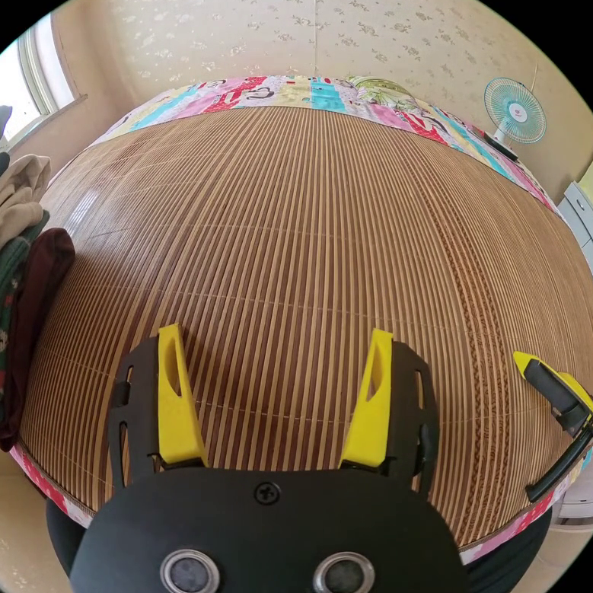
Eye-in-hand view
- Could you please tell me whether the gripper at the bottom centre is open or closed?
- It is open.
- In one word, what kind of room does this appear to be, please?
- Bedroom
- Distance of the bare bamboo mat at (304,243) from camera < 0.6 m? (yes/no)
- yes
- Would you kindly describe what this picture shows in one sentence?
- A gripper with black and yellow jaws is held over a bed covered with a striped brown mat, with folded clothes on the left, a small fan at the far right and part of another black and yellow gripper at the right edge.
